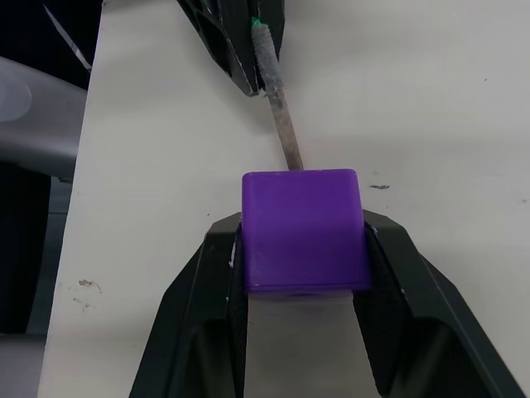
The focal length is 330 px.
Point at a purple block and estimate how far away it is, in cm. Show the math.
Position in the image: (302, 224)
Endpoints: (302, 170), (307, 290)
Size in pixels = √((307 − 302)² + (290 − 170)²) = 120 px
True size ≈ 2.9 cm
Distance from the camera = focal length × true size / size in pixels = 330 × 2.9 / 120 = 8.0 cm
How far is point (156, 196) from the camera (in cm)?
10.9
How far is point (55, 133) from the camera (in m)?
0.252
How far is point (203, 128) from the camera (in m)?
0.116
